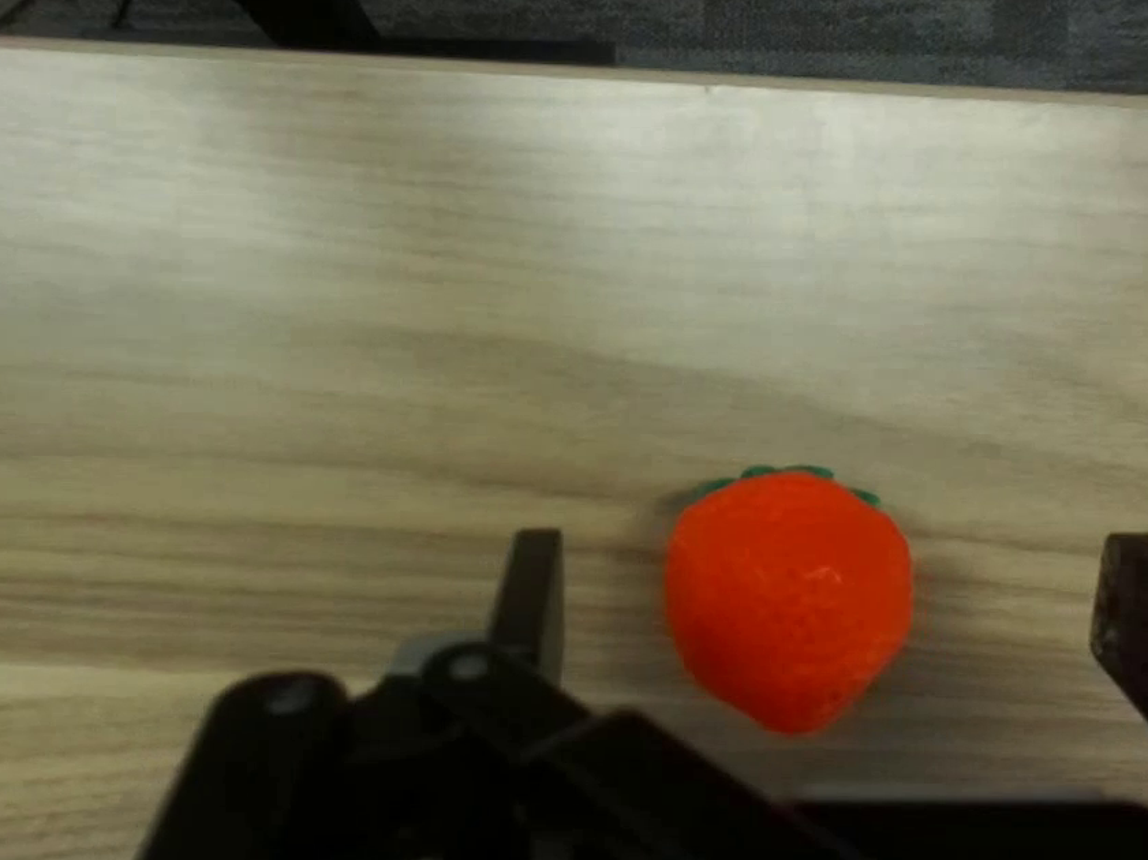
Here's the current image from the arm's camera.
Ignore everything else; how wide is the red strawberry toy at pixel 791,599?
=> About 44 mm.
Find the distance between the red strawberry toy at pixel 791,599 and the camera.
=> About 169 mm.
